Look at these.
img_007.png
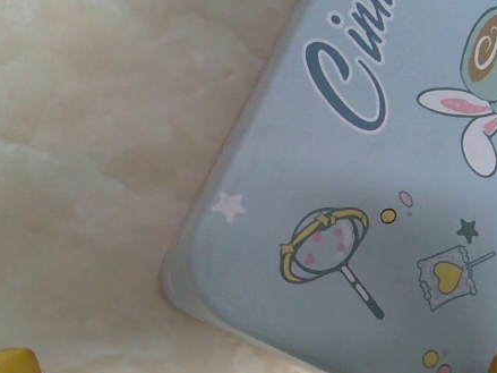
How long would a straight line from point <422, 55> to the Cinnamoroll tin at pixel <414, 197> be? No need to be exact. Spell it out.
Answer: four centimetres
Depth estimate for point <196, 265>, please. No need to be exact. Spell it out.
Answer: eight centimetres
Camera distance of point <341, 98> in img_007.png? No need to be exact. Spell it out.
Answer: ten centimetres
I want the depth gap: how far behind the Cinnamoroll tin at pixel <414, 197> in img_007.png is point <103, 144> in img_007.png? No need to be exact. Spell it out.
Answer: six centimetres
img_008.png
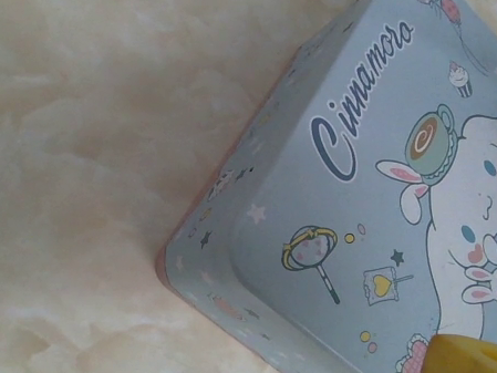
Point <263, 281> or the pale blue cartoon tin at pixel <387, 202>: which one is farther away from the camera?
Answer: the pale blue cartoon tin at pixel <387, 202>
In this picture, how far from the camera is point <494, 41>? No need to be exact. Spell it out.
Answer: twenty-two centimetres
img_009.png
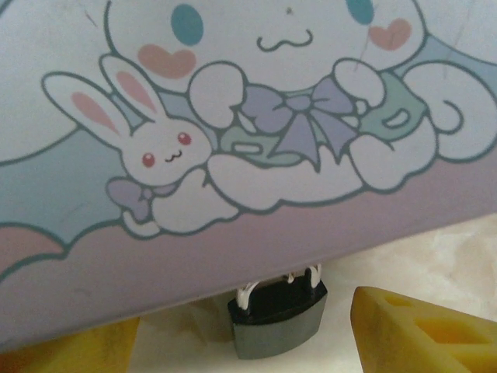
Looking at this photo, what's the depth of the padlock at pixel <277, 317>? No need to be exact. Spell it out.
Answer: nine centimetres
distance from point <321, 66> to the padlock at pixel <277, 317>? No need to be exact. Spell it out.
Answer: seven centimetres
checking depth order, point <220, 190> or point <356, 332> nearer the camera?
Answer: point <220, 190>
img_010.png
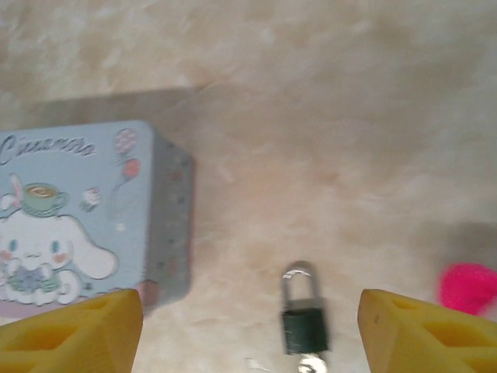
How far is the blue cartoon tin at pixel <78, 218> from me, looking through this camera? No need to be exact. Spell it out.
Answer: twenty centimetres
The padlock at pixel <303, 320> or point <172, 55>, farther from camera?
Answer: point <172, 55>
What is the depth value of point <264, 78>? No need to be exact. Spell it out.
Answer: twenty-seven centimetres
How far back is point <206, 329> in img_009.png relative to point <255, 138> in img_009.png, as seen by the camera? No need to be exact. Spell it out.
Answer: six centimetres
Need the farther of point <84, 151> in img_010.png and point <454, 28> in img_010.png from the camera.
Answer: point <454, 28> in img_010.png
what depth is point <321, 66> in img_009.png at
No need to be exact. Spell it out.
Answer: six centimetres
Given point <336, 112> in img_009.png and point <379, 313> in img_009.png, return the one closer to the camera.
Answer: point <336, 112> in img_009.png
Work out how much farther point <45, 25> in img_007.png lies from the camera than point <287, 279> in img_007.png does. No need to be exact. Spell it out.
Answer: eight centimetres
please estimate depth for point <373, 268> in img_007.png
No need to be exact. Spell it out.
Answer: nine centimetres
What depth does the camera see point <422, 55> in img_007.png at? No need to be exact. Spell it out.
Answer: eleven centimetres
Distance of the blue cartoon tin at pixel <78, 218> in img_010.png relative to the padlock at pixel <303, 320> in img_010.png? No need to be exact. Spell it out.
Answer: seventeen centimetres
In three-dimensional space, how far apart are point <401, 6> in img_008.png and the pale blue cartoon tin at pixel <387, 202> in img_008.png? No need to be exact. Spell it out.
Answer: nine centimetres
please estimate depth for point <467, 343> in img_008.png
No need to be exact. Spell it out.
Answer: nine centimetres
